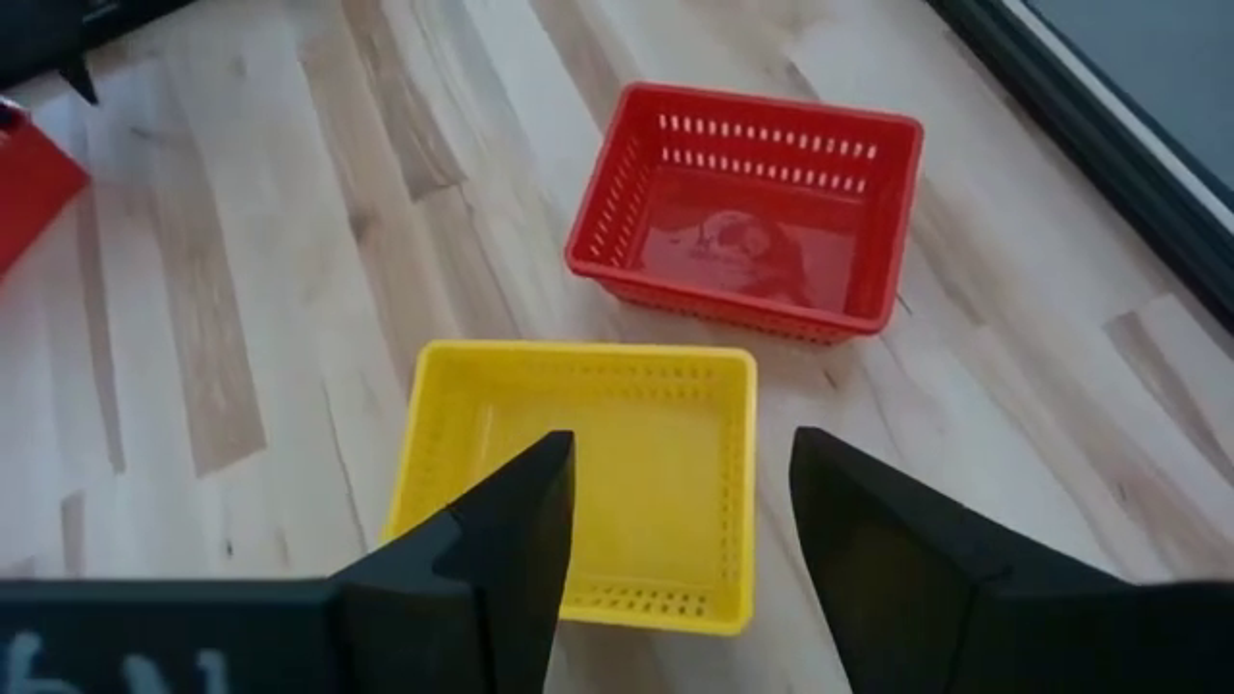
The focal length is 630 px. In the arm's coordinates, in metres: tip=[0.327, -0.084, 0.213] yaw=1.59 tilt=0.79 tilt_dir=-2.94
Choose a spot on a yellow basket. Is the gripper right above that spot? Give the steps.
Yellow basket: pixel (652, 403)
Spot straight below the gripper: (715, 564)
Error right in the image ~ -0.027 m
Error up in the image ~ 0.080 m
Image right, in the arm's axes = (cos(yaw), sin(yaw)) = (cos(1.59), sin(1.59)) = (-0.019, 1.000)
Image up, in the arm's axes = (-sin(yaw), cos(yaw)) = (-1.000, -0.019)
Move = error right * image right + error up * image up = -0.027 * (-0.019, 1.000) + 0.080 * (-1.000, -0.019) = (-0.079, -0.029) m
Goal = tip + move = (0.327, -0.084) + (-0.079, -0.029) = (0.248, -0.113) m
Distance to move = sqrt((-0.079)**2 + (-0.029)**2) = 0.084 m
Lined up (within 0.02 m)? 0.084 >= 0.02, so no
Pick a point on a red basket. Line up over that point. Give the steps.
Red basket: pixel (743, 220)
Spot straight below the gripper: (715, 564)
Error right in the image ~ 0.028 m
Error up in the image ~ 0.188 m
Image right, in the arm's axes = (cos(yaw), sin(yaw)) = (cos(1.59), sin(1.59)) = (-0.019, 1.000)
Image up, in the arm's axes = (-sin(yaw), cos(yaw)) = (-1.000, -0.019)
Move = error right * image right + error up * image up = 0.028 * (-0.019, 1.000) + 0.188 * (-1.000, -0.019) = (-0.189, 0.024) m
Goal = tip + move = (0.327, -0.084) + (-0.189, 0.024) = (0.138, -0.060) m
Distance to move = sqrt((-0.189)**2 + 0.024**2) = 0.191 m
Lined up before moving (within 0.02 m)? 0.191 >= 0.02, so no
